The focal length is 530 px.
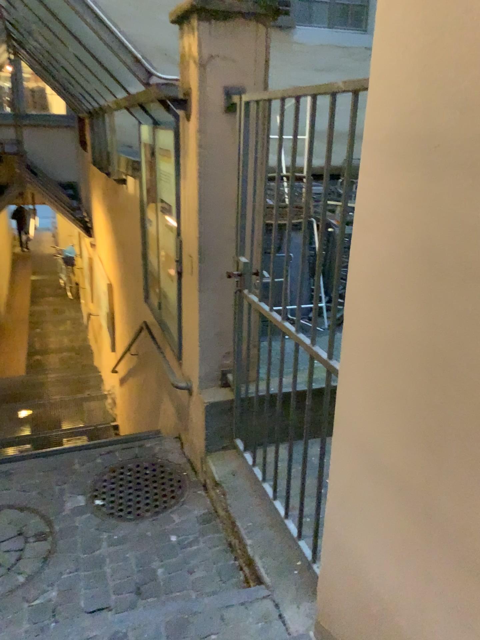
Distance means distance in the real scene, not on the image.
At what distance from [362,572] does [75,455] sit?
2162 mm

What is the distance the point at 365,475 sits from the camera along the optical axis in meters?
1.26

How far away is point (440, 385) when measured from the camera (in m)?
0.96

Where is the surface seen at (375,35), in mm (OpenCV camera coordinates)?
(266, -544, 1035)

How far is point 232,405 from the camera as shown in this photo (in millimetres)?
2789

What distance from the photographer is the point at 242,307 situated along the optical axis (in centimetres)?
268

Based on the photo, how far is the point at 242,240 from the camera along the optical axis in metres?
2.46

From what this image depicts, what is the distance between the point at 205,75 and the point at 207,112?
0.50 ft

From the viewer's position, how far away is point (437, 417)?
0.98 meters

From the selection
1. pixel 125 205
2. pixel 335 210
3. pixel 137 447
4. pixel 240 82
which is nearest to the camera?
pixel 335 210

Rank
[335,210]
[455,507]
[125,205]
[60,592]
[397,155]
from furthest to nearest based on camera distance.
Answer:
1. [125,205]
2. [60,592]
3. [335,210]
4. [397,155]
5. [455,507]

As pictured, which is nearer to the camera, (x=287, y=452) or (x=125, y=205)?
(x=287, y=452)

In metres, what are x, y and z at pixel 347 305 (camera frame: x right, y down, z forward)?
(0.25, -0.02, 1.23)

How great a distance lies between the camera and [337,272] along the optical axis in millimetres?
1670

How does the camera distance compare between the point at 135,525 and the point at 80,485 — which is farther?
the point at 80,485

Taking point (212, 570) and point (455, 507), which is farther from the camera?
point (212, 570)

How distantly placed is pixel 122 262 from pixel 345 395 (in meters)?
3.69

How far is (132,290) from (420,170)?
384 cm

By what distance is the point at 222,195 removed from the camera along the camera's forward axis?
2449 mm

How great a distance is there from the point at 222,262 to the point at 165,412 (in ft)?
5.12

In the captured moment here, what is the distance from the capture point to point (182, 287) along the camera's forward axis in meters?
2.87

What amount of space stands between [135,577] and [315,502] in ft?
2.71

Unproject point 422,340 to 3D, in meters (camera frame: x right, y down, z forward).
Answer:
(0.35, 0.05, 1.00)
